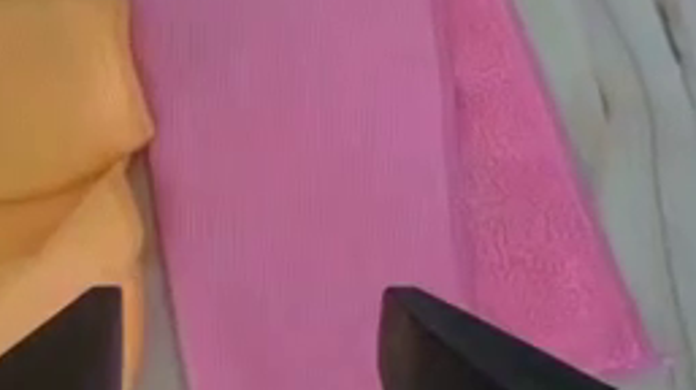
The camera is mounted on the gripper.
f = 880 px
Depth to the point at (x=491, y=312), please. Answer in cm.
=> 37.1 centimetres
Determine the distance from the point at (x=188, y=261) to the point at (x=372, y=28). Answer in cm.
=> 12.7 centimetres
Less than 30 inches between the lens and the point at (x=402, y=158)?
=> yes
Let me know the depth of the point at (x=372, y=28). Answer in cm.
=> 38.5 centimetres
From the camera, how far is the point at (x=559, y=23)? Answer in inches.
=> 15.7 inches
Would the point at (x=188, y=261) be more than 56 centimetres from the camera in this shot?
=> no
